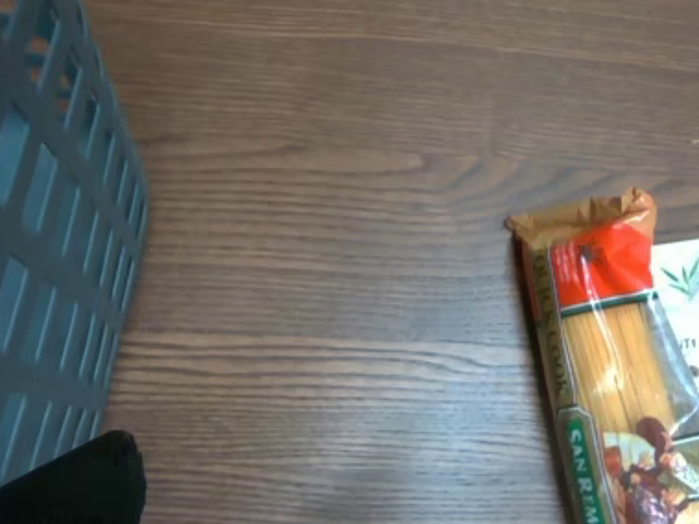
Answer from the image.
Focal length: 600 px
The scene depth at the spot at pixel (425,187) is 15 inches.
In the real scene, the spot at pixel (249,161) and the spot at pixel (613,183) are separated by 9 inches, point to point.
The camera is separated from the spot at pixel (91,227) by 11 inches.
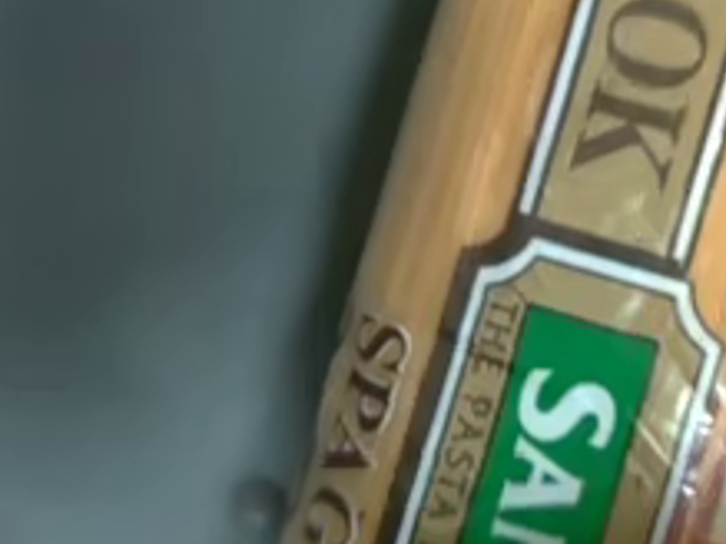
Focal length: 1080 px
The scene depth at the spot at pixel (568,456) is 4 inches.
In the real scene, the spot at pixel (568,456) and the spot at pixel (58,177) are separated by 3 inches, point to point.
The camera is separated from the spot at pixel (58,310) by 5 inches.
